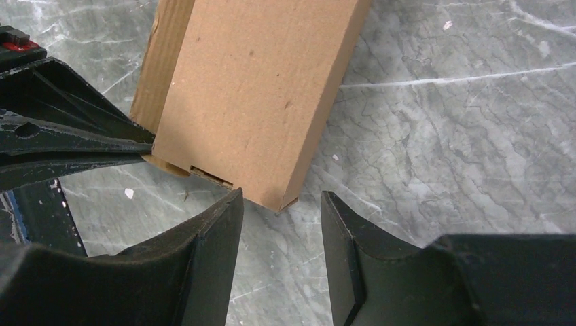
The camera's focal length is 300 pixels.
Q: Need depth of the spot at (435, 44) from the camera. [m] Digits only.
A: 0.18
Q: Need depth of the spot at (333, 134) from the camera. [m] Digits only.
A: 0.20
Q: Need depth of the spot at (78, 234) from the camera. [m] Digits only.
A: 0.27
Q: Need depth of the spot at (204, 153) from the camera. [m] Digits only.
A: 0.17
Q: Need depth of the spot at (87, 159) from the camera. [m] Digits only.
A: 0.17
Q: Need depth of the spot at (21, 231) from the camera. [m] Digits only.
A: 0.29
